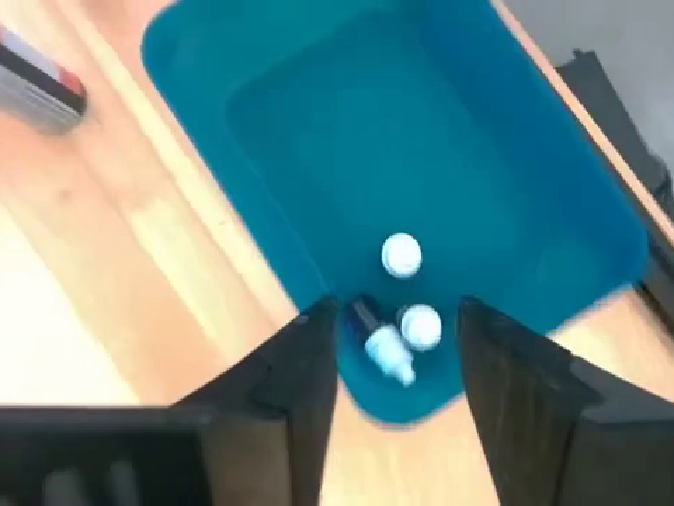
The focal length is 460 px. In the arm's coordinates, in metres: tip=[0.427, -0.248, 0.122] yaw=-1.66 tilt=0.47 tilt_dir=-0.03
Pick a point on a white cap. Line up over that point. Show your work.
White cap: pixel (402, 252)
Going straight down, the gripper lands at: (385, 319)
Error right in the image ~ 0.006 m
Error up in the image ~ 0.031 m
Image right, in the arm's axes = (cos(yaw), sin(yaw)) = (cos(-1.66), sin(-1.66)) = (-0.089, -0.996)
Image up, in the arm's axes = (-sin(yaw), cos(yaw)) = (0.996, -0.089)
Move = error right * image right + error up * image up = 0.006 * (-0.089, -0.996) + 0.031 * (0.996, -0.089) = (0.030, -0.009) m
Target = tip + move = (0.427, -0.248) + (0.030, -0.009) = (0.457, -0.257) m
Length of the move = sqrt(0.030**2 + (-0.009)**2) = 0.031 m
Already lined up (within 0.02 m)? 0.031 >= 0.02, so no
